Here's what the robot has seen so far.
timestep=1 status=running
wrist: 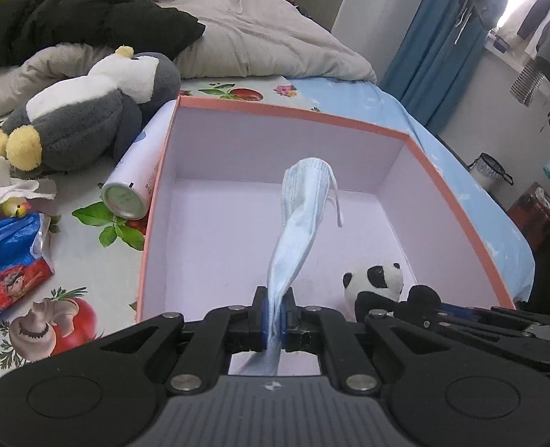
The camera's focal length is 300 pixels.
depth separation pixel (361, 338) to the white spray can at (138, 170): 20 centimetres
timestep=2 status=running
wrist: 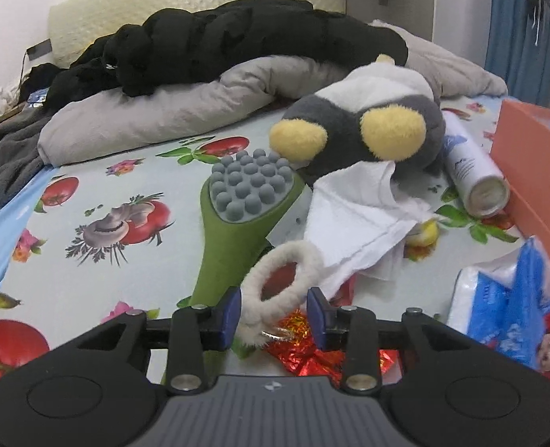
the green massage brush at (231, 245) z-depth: 22 centimetres
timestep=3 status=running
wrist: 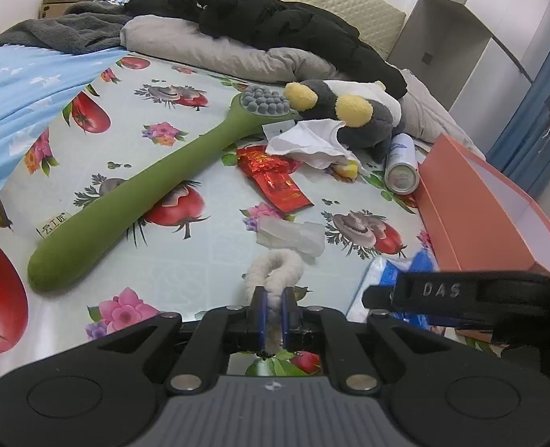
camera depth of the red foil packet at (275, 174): 35 centimetres
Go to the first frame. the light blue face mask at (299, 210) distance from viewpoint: 17 centimetres
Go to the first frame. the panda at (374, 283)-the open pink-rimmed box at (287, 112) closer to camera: The panda
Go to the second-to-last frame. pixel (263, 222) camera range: 24 centimetres
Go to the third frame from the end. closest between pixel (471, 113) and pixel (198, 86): Pixel (198, 86)
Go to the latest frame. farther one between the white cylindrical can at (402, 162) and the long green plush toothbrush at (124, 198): The white cylindrical can
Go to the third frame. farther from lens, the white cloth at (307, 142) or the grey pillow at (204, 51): The grey pillow
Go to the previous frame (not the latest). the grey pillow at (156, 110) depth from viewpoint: 44 centimetres
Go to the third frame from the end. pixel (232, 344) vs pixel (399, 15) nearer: Pixel (232, 344)
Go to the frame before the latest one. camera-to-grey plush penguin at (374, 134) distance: 23 centimetres
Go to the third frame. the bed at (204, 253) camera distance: 24 centimetres
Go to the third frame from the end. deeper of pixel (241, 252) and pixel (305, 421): Pixel (241, 252)
